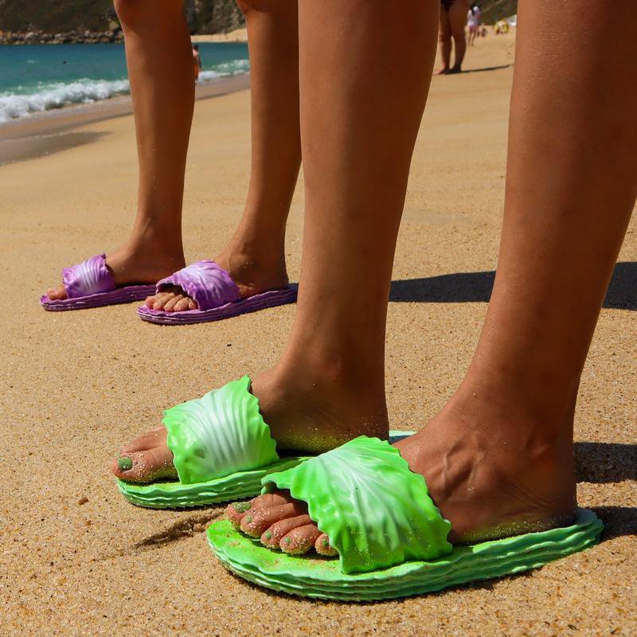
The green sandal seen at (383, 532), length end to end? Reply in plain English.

The maximum extent of the green sandal seen at (383, 532) is roughly 0.29 m.

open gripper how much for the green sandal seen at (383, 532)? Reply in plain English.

A gripper closing on the green sandal seen at (383, 532) needs an opening of about 0.12 m.

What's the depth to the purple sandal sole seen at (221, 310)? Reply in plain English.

The camera depth at the purple sandal sole seen at (221, 310) is 1.73 m.

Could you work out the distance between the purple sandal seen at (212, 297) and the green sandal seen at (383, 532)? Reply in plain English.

The vector from the purple sandal seen at (212, 297) to the green sandal seen at (383, 532) has a length of 0.75 m.

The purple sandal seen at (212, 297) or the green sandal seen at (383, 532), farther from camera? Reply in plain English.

Of the purple sandal seen at (212, 297) and the green sandal seen at (383, 532), the one farther from the camera is the purple sandal.

